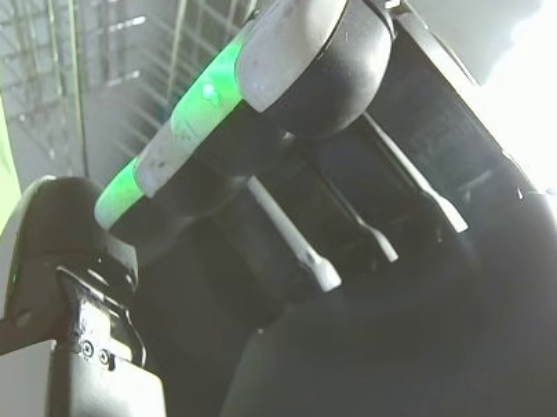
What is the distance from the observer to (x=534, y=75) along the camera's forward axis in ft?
1.15

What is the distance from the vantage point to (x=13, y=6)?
304mm

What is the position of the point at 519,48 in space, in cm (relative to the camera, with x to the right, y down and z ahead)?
(20.2, -13.5, 34.5)

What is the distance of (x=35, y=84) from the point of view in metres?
0.36

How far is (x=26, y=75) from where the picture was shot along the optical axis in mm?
351

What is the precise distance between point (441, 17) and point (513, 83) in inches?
3.41

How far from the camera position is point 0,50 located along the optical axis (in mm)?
325

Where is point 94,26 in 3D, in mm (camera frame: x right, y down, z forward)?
(-136, -137, 356)

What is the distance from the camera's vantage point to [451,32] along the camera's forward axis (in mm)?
365

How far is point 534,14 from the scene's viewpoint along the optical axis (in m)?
0.32

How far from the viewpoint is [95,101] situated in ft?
1.38

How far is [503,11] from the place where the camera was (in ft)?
1.09

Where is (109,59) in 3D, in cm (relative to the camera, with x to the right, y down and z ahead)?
(-13.7, -12.3, 39.3)
